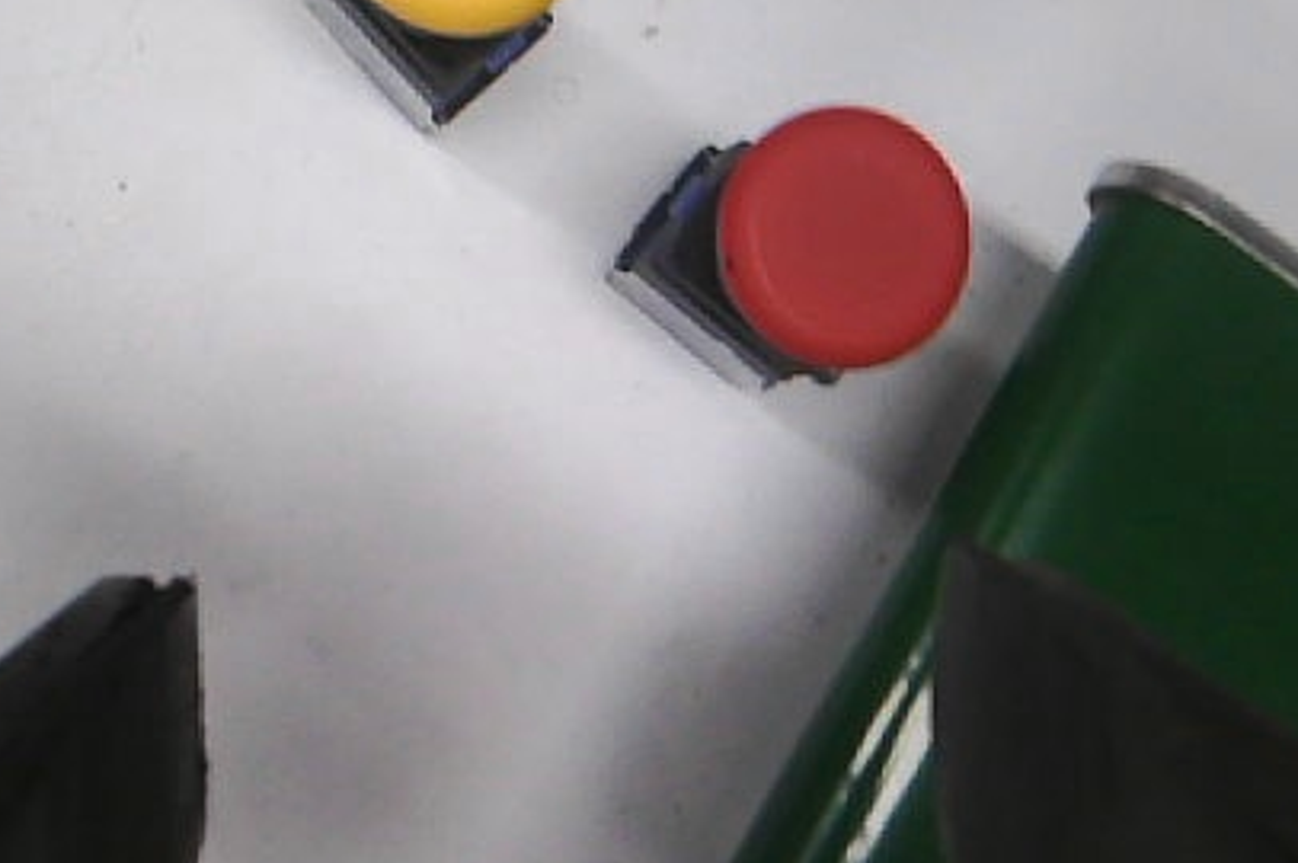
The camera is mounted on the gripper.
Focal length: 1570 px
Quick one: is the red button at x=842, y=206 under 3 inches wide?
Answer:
yes
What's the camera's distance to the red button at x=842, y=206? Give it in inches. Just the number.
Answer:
9.2
